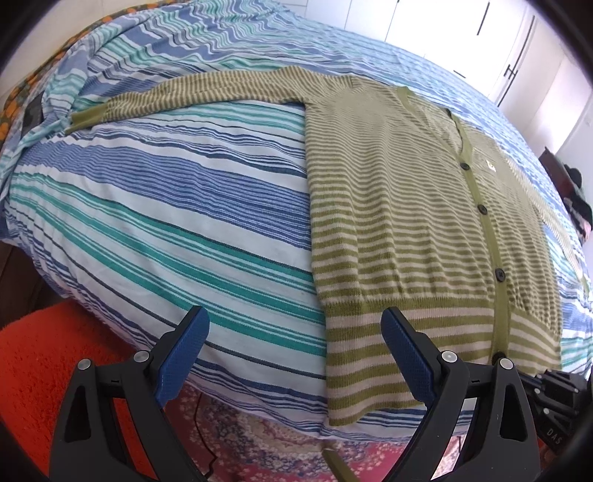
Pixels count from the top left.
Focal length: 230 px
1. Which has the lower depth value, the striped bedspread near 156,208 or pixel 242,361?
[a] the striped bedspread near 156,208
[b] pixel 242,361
b
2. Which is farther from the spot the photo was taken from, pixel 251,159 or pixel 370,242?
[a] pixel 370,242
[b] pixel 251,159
b
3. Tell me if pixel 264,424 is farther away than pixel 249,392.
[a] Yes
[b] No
a
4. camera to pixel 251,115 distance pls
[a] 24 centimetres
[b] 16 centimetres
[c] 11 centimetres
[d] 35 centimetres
a
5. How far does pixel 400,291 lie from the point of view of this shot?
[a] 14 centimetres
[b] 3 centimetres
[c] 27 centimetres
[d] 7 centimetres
a
